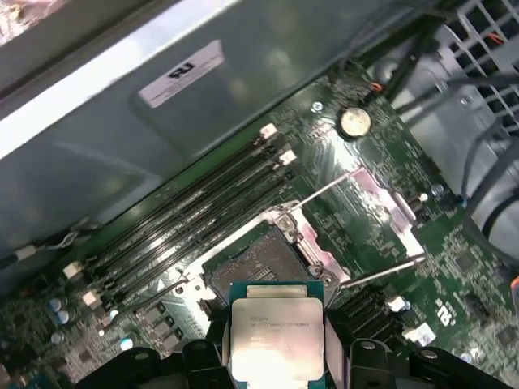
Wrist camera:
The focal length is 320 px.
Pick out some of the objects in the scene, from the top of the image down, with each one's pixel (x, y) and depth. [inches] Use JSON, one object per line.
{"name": "black cable", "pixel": [499, 79], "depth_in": 8.3}
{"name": "black cable", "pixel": [495, 128], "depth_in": 9.3}
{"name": "black memory slot", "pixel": [224, 185], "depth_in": 8.4}
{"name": "black cable", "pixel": [513, 197], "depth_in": 9.1}
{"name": "black memory slot", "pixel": [203, 242], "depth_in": 8.4}
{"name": "green motherboard", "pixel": [457, 292], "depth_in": 8.7}
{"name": "black cable", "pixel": [126, 311], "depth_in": 8.3}
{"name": "black memory slot", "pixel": [388, 330], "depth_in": 8.3}

